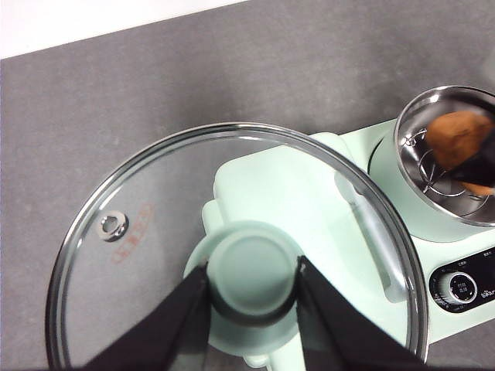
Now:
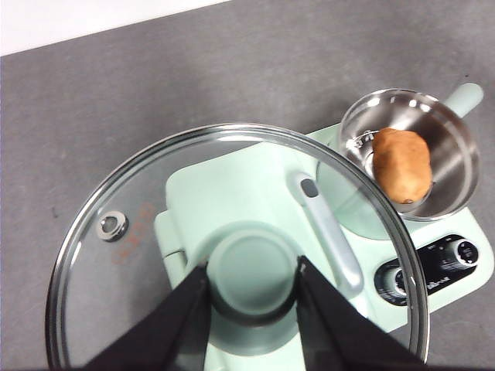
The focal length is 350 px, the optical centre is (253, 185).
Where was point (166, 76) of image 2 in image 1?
[216, 67]
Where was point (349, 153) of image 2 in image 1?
[404, 151]
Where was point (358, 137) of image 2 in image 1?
[413, 135]
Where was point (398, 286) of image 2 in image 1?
[453, 291]
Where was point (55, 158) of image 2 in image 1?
[108, 145]
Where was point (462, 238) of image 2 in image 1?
out of view
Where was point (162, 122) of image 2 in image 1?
[210, 113]
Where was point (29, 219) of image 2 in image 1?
[83, 201]
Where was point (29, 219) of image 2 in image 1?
[82, 202]
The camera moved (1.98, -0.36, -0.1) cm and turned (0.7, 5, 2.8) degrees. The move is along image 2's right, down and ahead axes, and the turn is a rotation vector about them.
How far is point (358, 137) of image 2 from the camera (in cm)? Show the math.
Match in image 1: (413, 135)
Lens distortion: small
Without the rotation = (413, 135) rotated by (-0.7, -5, -2.8) degrees = (375, 134)
Disparity in x = 375 - 358 = 17 px
Pixels from centre = 375 - 253 = 122 px
Depth = (focal length * move right - pixels from centre * move ahead) / disparity = (350 * 1.98 - 122 * (-0.1)) / 17 = (693 - (-12.2)) / 17 = 705.2 / 17 = 41.5 cm
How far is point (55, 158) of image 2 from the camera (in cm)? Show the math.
Match in image 1: (108, 145)
Lens distortion: small
Without the rotation = (108, 145) rotated by (-0.7, -5, -2.8) degrees = (69, 156)
Disparity in x = 69 - 55 = 14 px
Pixels from centre = 69 - 253 = -184 px
Depth = (focal length * move right - pixels from centre * move ahead) / disparity = (350 * 1.98 - (-184) * (-0.1)) / 14 = (693 - 18.4) / 14 = 674.6 / 14 = 48.2 cm
